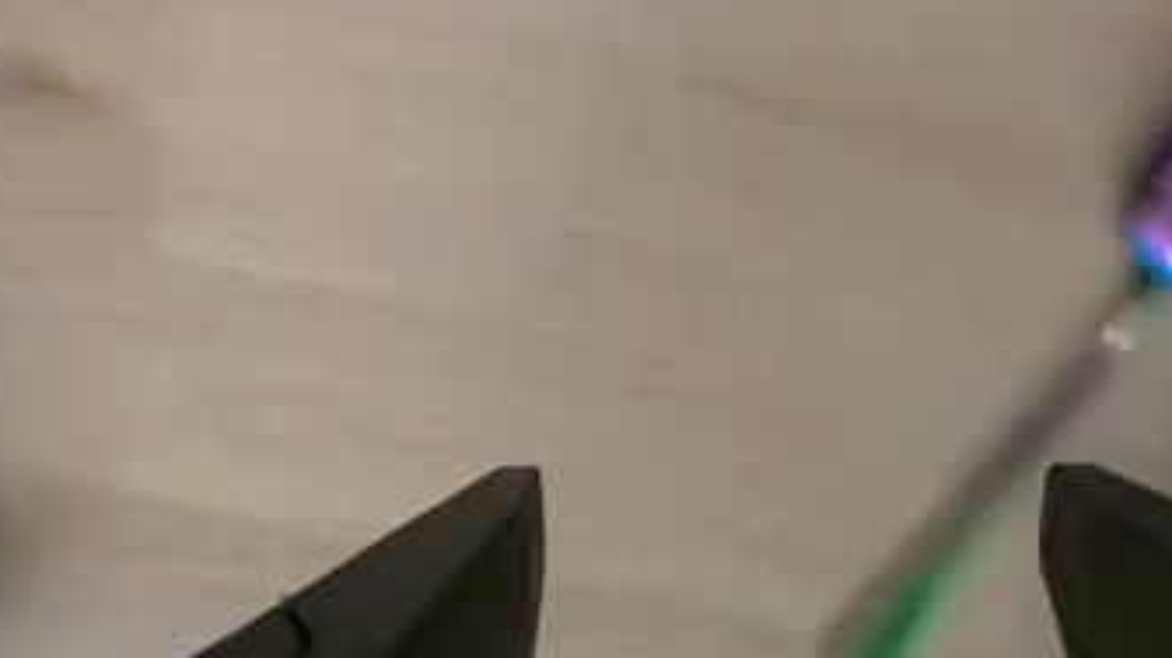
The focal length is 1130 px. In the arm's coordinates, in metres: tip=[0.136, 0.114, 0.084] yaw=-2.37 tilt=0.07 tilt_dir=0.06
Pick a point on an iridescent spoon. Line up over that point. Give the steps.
Iridescent spoon: pixel (1135, 309)
Where the gripper would land: (770, 263)
Gap right in the image ≈ 0.061 m
Gap up in the image ≈ -0.006 m
Image right, in the arm's axes = (cos(yaw), sin(yaw)) = (cos(-2.37), sin(-2.37)) = (-0.717, -0.697)
Image up, in the arm's axes = (-sin(yaw), cos(yaw)) = (0.697, -0.717)
Move = gap right × image right + gap up × image up = 0.061 × (-0.717, -0.697) + (-0.006) × (0.697, -0.717) = (-0.048, -0.038) m
Goal = tip + move = (0.136, 0.114) + (-0.048, -0.038) = (0.088, 0.076) m
Length of the move = √((-0.048)² + (-0.038)²) = 0.061 m
Lined up before moving (within 0.02 m)? 0.061 ≥ 0.02, so no
